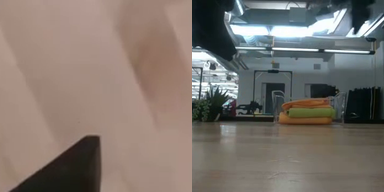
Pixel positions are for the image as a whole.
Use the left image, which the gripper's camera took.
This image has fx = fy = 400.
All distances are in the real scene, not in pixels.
The estimated distance from the point at (134, 49) to the point at (70, 125) is 9.1 cm.
The point at (184, 113) is at a depth of 36.1 cm.
As for the point at (149, 43) and the point at (86, 177), the farther away is the point at (149, 43).
Along the camera's viewing axis, the point at (182, 81) is 35.7 cm out.
From the point at (182, 81) to the point at (86, 177) it is 28.5 cm.
The point at (134, 49) appears at a camera distance of 35.7 cm.
The point at (70, 125) sits 37.4 cm from the camera.
